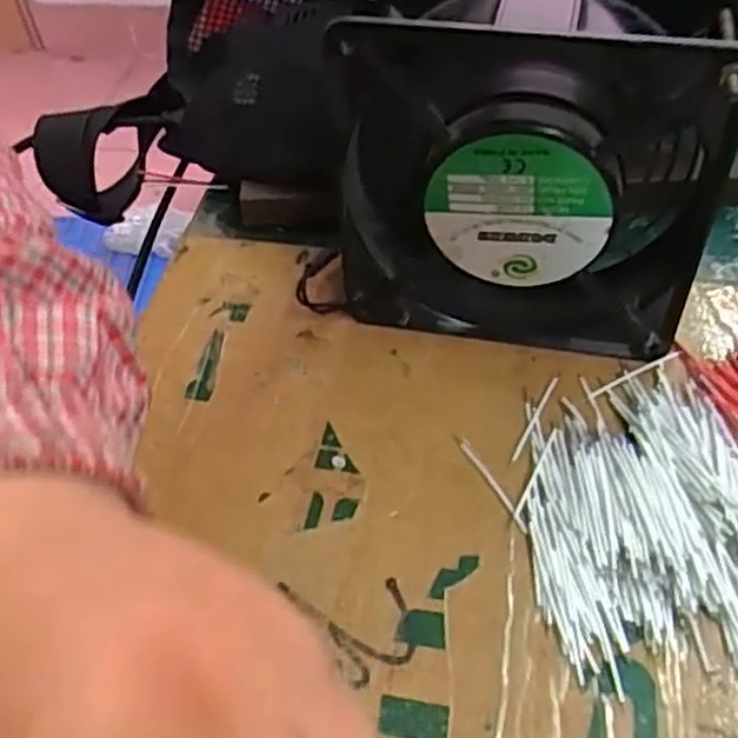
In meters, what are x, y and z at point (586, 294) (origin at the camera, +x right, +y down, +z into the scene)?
(0.082, -0.028, 0.304)

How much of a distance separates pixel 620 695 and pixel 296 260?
8.27 inches

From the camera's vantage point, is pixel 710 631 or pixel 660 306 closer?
pixel 710 631

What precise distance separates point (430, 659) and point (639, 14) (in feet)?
0.640

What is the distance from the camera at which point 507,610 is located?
0.239 meters

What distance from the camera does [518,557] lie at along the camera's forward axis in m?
0.250

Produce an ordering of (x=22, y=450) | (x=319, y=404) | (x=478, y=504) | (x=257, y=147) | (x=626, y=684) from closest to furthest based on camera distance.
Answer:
1. (x=22, y=450)
2. (x=626, y=684)
3. (x=478, y=504)
4. (x=319, y=404)
5. (x=257, y=147)

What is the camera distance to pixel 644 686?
0.732 ft

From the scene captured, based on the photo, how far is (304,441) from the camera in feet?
0.932

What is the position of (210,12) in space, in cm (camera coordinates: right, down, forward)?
(-8.1, -18.2, 41.6)

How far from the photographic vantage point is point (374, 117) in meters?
0.266

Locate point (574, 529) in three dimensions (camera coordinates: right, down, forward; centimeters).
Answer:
(6.3, 4.9, 25.1)

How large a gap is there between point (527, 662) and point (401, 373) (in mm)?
115

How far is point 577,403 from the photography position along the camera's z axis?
287 mm

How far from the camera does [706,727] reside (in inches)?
8.47

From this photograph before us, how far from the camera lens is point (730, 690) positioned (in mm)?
220

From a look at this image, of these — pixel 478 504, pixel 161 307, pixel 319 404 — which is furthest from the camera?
pixel 161 307

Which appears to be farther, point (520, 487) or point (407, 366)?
point (407, 366)

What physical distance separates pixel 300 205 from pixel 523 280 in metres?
0.112

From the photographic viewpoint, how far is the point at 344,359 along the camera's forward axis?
1.020ft

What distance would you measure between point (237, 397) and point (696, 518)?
161 millimetres

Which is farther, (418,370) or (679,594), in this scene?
(418,370)

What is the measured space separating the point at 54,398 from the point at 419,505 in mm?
122
